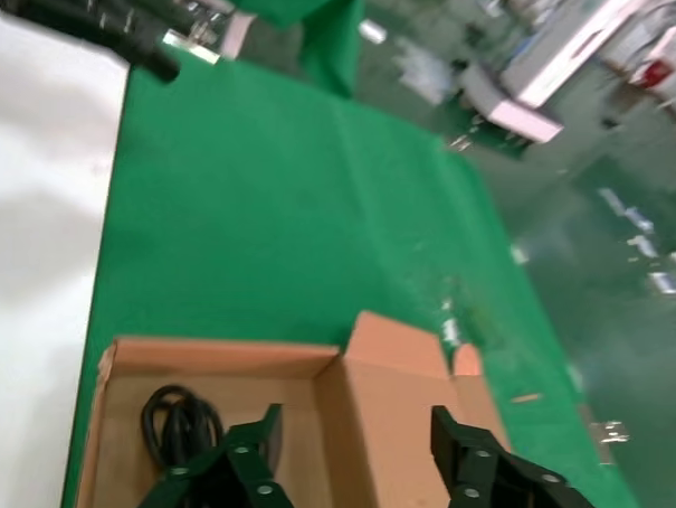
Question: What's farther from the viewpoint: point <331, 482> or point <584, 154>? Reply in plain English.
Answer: Of point <331, 482> and point <584, 154>, the more remote from the camera is point <584, 154>.

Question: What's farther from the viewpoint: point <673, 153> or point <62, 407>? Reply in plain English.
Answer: Of point <673, 153> and point <62, 407>, the more remote from the camera is point <673, 153>.

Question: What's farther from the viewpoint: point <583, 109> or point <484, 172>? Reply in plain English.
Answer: Of point <583, 109> and point <484, 172>, the more remote from the camera is point <583, 109>.

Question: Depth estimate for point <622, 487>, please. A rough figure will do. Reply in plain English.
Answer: The range from the camera to point <622, 487> is 0.5 meters.

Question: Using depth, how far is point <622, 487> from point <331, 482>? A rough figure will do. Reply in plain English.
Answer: A straight line from point <622, 487> to point <331, 482> would be 0.4 meters long.

